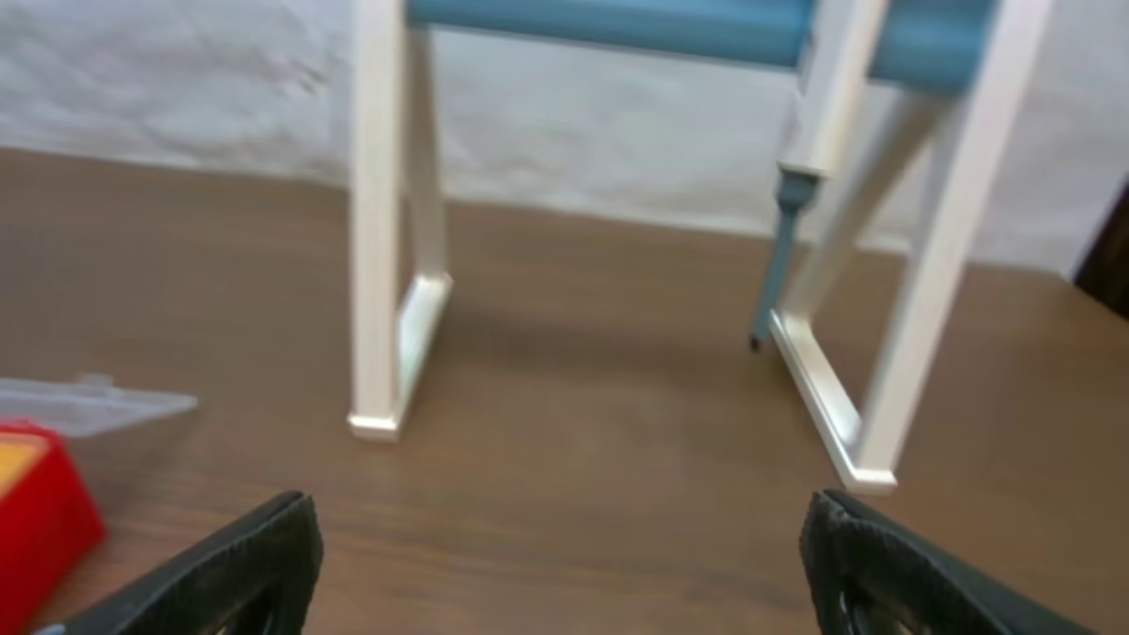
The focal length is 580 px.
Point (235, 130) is four centimetres above the table.
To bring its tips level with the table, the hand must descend seventeen centimetres.
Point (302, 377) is zero centimetres above the table.
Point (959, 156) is eighteen centimetres above the table.
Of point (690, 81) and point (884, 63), point (690, 81) is lower.
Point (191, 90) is eight centimetres above the table.
